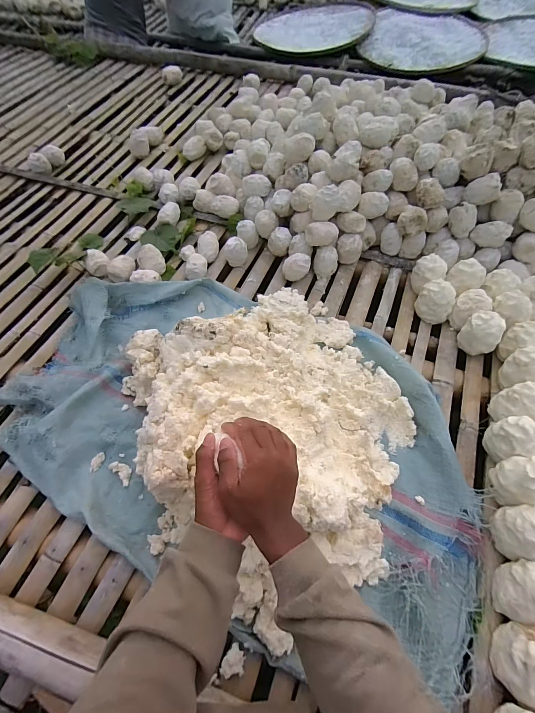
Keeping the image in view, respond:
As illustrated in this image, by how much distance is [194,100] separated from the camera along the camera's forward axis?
1.458 m

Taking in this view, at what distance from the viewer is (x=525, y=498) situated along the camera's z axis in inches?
22.05

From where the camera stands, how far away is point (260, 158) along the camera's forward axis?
100.9cm

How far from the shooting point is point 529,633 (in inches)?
19.02

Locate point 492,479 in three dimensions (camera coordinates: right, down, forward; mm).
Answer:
(427, 234, 620)

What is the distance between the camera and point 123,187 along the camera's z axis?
3.712ft

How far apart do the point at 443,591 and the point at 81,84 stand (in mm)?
2249

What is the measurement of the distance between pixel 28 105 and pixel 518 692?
229.4 centimetres

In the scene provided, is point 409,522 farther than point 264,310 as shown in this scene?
No

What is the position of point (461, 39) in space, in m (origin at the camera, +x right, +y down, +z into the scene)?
(1.061, -1.736, 1.789)

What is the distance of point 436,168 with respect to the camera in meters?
0.871

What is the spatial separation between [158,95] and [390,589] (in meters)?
1.946

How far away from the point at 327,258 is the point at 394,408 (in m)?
0.440

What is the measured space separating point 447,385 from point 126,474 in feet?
2.396

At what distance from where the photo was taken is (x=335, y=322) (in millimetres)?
834

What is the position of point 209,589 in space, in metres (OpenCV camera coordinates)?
(-0.063, 0.253, 0.354)

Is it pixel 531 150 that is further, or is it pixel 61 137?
pixel 61 137

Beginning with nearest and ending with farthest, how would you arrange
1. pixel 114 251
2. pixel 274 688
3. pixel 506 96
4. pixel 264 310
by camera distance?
pixel 274 688 → pixel 264 310 → pixel 114 251 → pixel 506 96

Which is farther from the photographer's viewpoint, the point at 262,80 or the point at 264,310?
the point at 262,80

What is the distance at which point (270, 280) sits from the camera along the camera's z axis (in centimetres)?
93.8

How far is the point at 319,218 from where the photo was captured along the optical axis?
0.856 meters

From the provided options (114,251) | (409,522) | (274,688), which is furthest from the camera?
(114,251)

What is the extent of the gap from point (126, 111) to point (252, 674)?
1.900m
